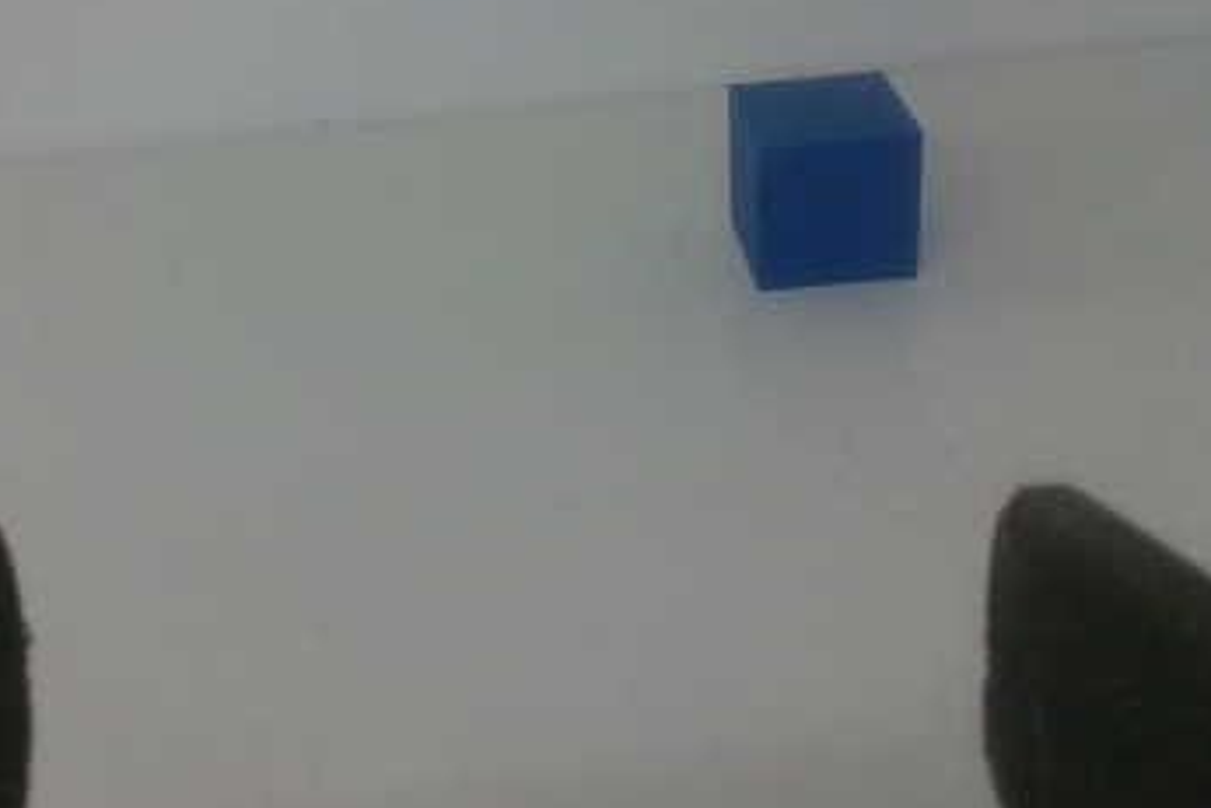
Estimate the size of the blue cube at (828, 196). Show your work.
Physical span ~ 6.6 cm
Endpoints: (823, 79), (832, 282)
Span in the image = sqrt((832 - 823)**2 + (282 - 79)**2) = 203 px
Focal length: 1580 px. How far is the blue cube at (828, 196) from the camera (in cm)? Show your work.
Depth = focal length * physical span / span in the image = 1580 * 6.6 / 203 = 51.4 cm
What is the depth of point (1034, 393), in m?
0.433
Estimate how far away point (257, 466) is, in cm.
43.8
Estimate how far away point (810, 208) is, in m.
0.482
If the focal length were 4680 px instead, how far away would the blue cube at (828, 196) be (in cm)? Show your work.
Depth = focal length * physical span / span in the image = 4680 * 6.6 / 203 = 152.2 cm
